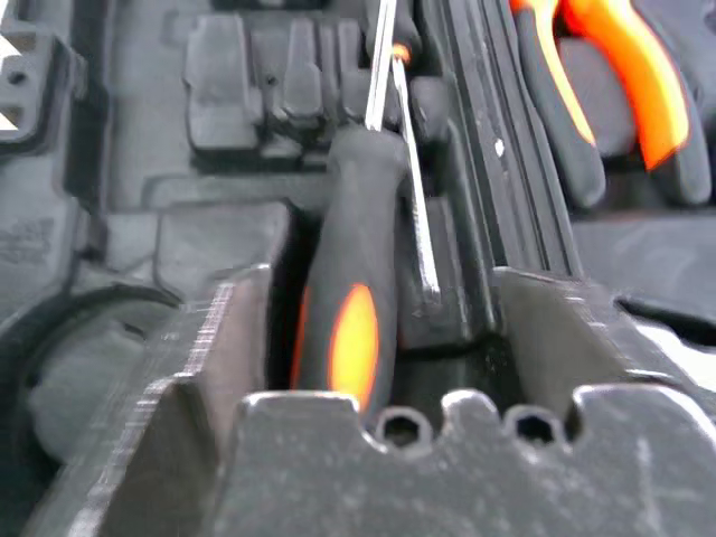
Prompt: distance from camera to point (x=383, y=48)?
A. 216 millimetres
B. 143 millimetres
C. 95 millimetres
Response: B. 143 millimetres

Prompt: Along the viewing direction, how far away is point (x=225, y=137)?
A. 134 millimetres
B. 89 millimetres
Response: A. 134 millimetres

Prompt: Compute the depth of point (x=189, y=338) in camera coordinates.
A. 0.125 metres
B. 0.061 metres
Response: B. 0.061 metres

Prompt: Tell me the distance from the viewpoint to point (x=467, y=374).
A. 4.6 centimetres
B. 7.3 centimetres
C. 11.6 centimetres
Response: C. 11.6 centimetres

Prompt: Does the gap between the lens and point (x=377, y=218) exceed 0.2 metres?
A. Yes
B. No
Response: B. No

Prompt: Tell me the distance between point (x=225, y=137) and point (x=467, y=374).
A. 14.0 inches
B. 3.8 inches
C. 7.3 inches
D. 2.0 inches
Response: B. 3.8 inches

